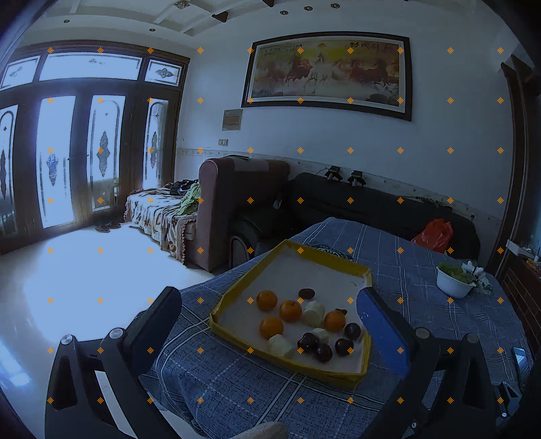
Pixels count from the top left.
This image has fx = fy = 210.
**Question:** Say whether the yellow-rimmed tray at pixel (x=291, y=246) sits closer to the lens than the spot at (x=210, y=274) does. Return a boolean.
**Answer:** True

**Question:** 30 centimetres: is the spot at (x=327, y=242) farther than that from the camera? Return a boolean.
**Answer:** True

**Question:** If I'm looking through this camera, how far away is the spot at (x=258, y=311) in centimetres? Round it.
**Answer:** It's 33 centimetres away.

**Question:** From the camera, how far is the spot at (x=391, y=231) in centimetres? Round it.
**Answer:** Its depth is about 145 centimetres.

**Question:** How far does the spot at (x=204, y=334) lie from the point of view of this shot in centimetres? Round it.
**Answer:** The camera is 26 centimetres from the spot at (x=204, y=334).

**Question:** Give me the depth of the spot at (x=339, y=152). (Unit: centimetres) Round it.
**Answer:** Roughly 183 centimetres from the viewpoint.

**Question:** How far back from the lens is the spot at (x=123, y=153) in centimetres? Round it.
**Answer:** Approximately 226 centimetres.

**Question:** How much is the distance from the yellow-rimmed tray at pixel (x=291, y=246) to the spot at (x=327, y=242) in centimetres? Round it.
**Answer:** Close to 19 centimetres.

